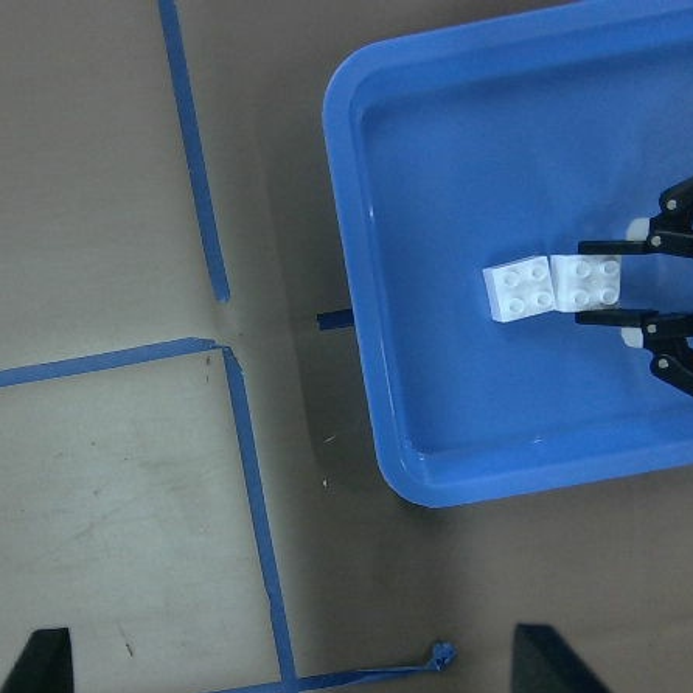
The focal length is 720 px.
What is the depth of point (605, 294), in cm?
40.9
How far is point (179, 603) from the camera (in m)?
0.47
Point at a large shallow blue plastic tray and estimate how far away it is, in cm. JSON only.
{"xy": [501, 140], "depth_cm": 42.0}
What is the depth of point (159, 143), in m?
0.42
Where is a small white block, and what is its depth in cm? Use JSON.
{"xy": [521, 291], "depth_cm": 41.6}
